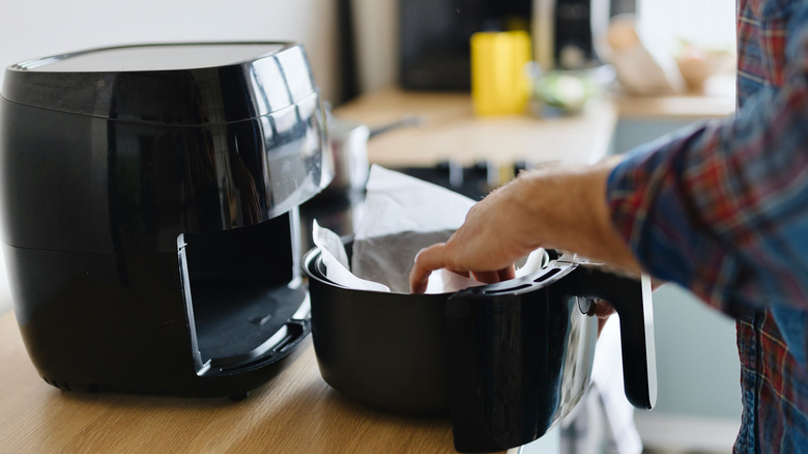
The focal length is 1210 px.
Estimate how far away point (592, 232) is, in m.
0.86
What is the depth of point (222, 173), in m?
1.01
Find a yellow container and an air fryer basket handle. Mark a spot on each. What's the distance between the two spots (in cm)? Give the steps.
Yellow container: pixel (499, 73), depth ≈ 223.3 cm
Air fryer basket handle: pixel (630, 328), depth ≈ 98.8 cm
Gap across the image ≈ 36.7 cm
Depth gap = 223.3 − 98.8 = 124.5 cm
Straight-line distance = √(gap across the image² + depth gap²) = √(36.7² + 124.5²) = 129.8 cm
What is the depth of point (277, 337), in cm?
112.4
